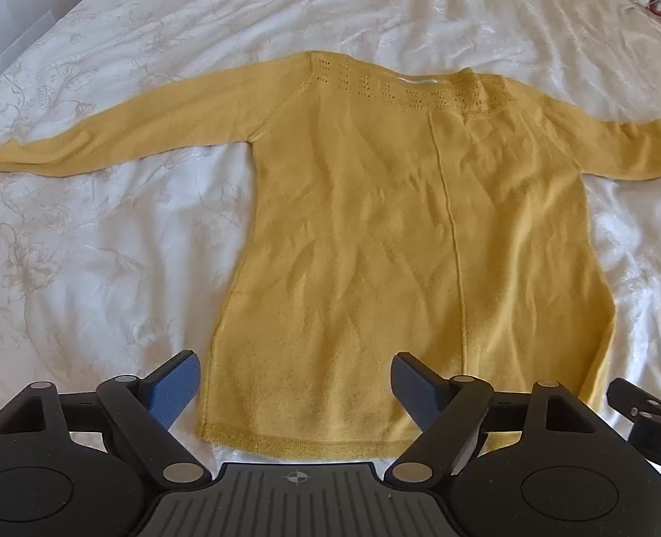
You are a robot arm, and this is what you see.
Operator: Distance of point column 437, row 428 from the lens? (in inches) Format: JSON
Robot: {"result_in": 3.1}
Operator: Depth to point column 415, row 143, please. (in inches) Format: JSON
Robot: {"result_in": 16.2}
Operator: Depth-wise, point column 515, row 239 or point column 562, row 61: which comes first? Format: JSON
Robot: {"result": "point column 515, row 239"}
Operator: Which sits further from the lens, point column 390, row 440 or point column 184, row 226? Format: JSON
Robot: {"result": "point column 184, row 226"}
Operator: Give the depth of point column 391, row 308 relative to the camera. (in inches) Format: JSON
Robot: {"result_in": 12.9}
Operator: How far apart are point column 390, row 440 and point column 415, row 143 in real space, point to point? (in inches) Format: JSON
Robot: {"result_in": 12.1}
Operator: How much distance lies between point column 391, row 308 and point column 562, row 61, point to point? (in inches) Format: JSON
Robot: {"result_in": 23.3}
